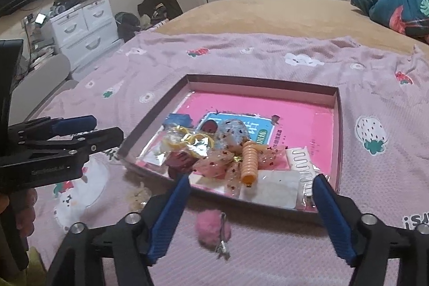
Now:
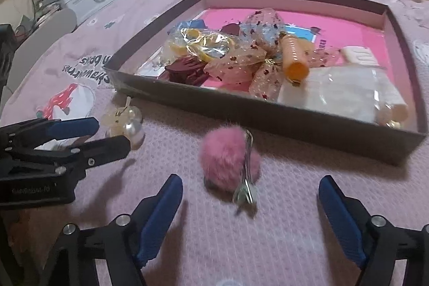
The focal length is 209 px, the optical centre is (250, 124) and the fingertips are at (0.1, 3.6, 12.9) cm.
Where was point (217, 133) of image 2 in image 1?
[204, 215]
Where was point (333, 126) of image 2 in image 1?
[272, 210]
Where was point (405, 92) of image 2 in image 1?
[333, 176]
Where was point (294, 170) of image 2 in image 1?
[252, 232]
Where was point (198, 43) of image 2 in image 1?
[186, 142]
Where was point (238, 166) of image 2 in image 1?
[217, 234]
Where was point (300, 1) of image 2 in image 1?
[266, 89]
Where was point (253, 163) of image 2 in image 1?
[226, 229]
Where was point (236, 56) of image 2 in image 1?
[213, 161]
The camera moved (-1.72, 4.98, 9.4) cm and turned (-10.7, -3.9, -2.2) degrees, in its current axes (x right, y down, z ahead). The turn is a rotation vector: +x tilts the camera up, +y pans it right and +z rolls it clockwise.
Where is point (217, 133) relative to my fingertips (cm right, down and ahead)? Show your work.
In image 1: (204, 215)
Lens distortion: too large to triangulate
Depth by eye ≈ 12.4 cm
Right of the camera = (x − centre x) × depth ÷ focal length = (217 − 250) × 12.4 ÷ 209 = -2.0 cm
Down from the camera = (y − centre y) × depth ÷ focal length = (133 − 124) × 12.4 ÷ 209 = 0.5 cm
Offset = (right, down, depth) − fingertips = (-2.0, 0.5, 12.4) − (0.1, 3.6, 12.9) = (-2.1, -3.1, -0.5) cm
If I closed now, would that point be between the fingertips? no
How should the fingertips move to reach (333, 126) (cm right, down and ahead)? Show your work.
In image 1: (272, 210)
Lens distortion: small
Without the rotation = (272, 210) rotated by (10.7, 3.9, 2.2) degrees = (282, 169)
Shift in x = 282 − 333 = -51 px
Pixels from centre = 282 − 250 = 32 px
Depth = (focal length × move right − pixels from centre × move ahead) ÷ shift = (209 × (-1.72) − 32 × 9.4) ÷ (-51) = (-359.48 − 300.8) ÷ (-51) = -660.28 ÷ (-51) = 12.9 cm
Right of the camera ≈ 5.4 cm
Down from the camera ≈ 0.2 cm
Offset = (right, down, depth) − fingertips = (5.4, 0.2, 12.9) − (0.1, 3.6, 12.9) = (5.3, -3.4, 0.0) cm
If I closed now, would that point be between the fingertips? no
